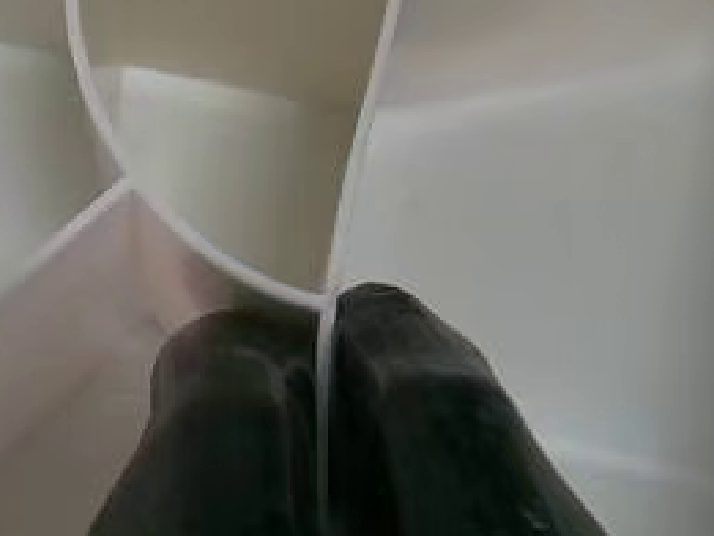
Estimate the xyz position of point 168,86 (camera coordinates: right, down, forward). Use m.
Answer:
(-0.023, -0.022, 0.136)

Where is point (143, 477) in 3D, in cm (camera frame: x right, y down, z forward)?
(-1.3, 1.3, 7.0)

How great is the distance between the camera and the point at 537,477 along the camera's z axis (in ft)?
0.233

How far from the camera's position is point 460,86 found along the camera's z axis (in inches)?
5.27

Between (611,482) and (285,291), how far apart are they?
0.151 feet

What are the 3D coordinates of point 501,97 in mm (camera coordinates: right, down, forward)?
(17, -20, 136)

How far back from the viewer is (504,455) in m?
0.071

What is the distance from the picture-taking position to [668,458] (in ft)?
0.406

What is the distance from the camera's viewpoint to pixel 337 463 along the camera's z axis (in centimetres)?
8.3

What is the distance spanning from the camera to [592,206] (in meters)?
0.135

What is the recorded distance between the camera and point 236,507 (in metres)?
0.065

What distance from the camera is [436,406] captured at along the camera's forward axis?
7.4 centimetres

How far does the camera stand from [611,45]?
135mm
